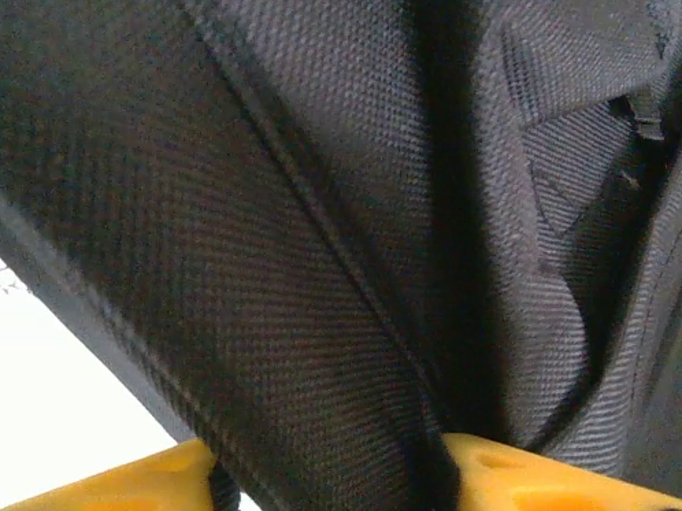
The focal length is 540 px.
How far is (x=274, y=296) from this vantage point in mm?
71

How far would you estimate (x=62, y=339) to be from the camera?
0.475ft

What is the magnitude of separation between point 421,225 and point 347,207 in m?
0.016

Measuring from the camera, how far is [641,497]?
0.067 meters

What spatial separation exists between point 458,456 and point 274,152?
5.2 cm

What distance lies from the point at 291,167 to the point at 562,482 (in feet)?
0.187

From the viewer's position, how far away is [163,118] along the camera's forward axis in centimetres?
6.3

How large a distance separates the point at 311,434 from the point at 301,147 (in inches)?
1.61

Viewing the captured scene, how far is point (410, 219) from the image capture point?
0.301 feet

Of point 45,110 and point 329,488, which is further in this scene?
point 329,488

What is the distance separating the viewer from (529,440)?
0.314 feet

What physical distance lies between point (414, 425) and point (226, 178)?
0.053 meters

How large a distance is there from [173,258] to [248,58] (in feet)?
0.100

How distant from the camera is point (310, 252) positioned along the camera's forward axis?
79 millimetres

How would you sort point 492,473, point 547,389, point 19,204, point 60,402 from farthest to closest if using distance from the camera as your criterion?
point 60,402
point 547,389
point 492,473
point 19,204

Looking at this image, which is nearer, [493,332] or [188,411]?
[188,411]

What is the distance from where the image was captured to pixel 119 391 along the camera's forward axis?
0.511 ft

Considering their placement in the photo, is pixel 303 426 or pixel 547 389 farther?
pixel 547 389

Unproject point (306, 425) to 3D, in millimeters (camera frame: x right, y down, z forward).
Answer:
(-5, 23, 72)

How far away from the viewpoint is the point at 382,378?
0.087 meters

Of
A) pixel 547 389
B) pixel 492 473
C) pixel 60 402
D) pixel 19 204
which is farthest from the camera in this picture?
pixel 60 402

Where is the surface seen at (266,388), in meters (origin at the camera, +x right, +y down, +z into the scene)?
(-0.010, 0.017, 0.068)

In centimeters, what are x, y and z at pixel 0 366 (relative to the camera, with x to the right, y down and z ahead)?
(-8.9, 2.9, 13.5)
